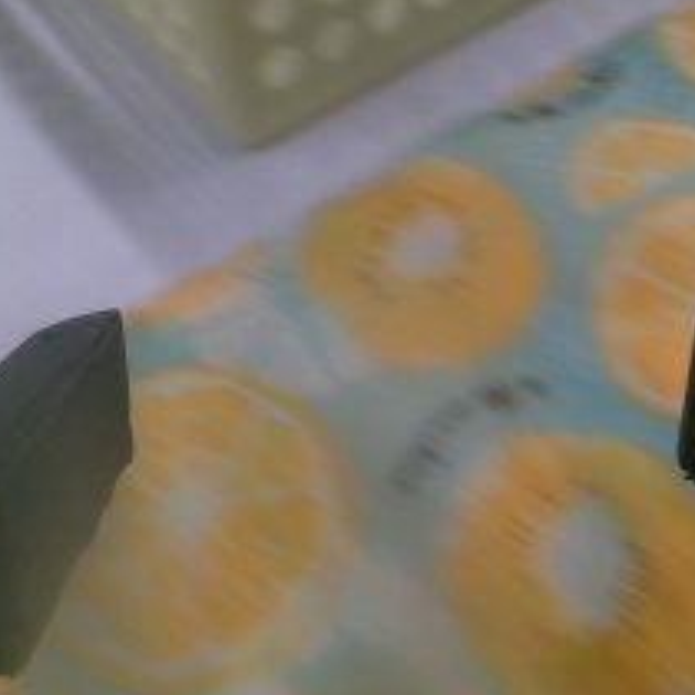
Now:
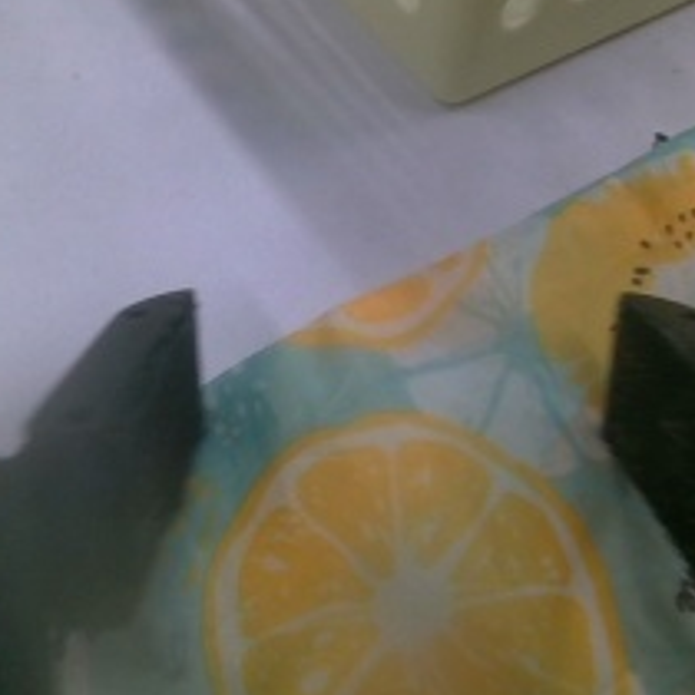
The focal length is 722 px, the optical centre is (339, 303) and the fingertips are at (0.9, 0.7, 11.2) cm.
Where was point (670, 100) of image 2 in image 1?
[422, 123]
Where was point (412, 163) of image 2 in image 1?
[221, 194]
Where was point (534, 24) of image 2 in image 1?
[303, 80]
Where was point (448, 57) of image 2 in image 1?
[238, 114]
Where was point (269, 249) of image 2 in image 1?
[109, 269]
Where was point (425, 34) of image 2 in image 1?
[218, 98]
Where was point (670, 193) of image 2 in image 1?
[401, 188]
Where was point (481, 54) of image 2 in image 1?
[261, 109]
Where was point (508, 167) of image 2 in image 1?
[296, 189]
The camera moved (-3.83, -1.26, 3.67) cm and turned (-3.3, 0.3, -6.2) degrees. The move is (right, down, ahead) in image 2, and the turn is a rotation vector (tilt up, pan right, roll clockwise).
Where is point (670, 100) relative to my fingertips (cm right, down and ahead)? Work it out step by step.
Match in image 1: (422, 123)
Lens distortion: small
With the camera's turn undone = (422, 123) rotated by (3.3, -0.3, 6.2) degrees = (441, 88)
Shift in x = 441 - 670 = -229 px
Pixels from centre = 441 - 339 = 102 px
Depth = (focal length * move right - pixels from centre * move ahead) / shift = (722 * (-3.83) - 102 * 3.67) / (-229) = (-2765.26 - 374.34) / (-229) = -3139.6 / (-229) = 13.7 cm
Right of the camera = (x - centre x) * depth / focal length = (670 - 339) * 13.7 / 722 = 6.3 cm
Down from the camera = (y - centre y) * depth / focal length = (100 - 303) * 13.7 / 722 = -3.9 cm
From the fingertips = (right, down, depth) - fingertips = (6.3, -3.9, 13.7) - (0.9, 0.7, 11.2) = (5.4, -4.6, 2.5) cm
Would the fingertips close on that exact spot? no
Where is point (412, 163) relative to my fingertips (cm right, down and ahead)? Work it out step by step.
Match in image 1: (221, 194)
Lens distortion: small
With the camera's turn undone = (221, 194) rotated by (3.3, -0.3, 6.2) degrees = (231, 138)
Shift in x = 231 - 412 = -181 px
Pixels from centre = 231 - 339 = -108 px
Depth = (focal length * move right - pixels from centre * move ahead) / shift = (722 * (-3.83) - (-108) * 3.67) / (-181) = (-2765.26 - (-396.36)) / (-181) = -2368.9 / (-181) = 13.1 cm
Right of the camera = (x - centre x) * depth / focal length = (412 - 339) * 13.1 / 722 = 1.3 cm
Down from the camera = (y - centre y) * depth / focal length = (163 - 303) * 13.1 / 722 = -2.5 cm
From the fingertips = (right, down, depth) - fingertips = (1.3, -2.5, 13.1) - (0.9, 0.7, 11.2) = (0.4, -3.2, 1.9) cm
Would the fingertips close on that exact spot? no
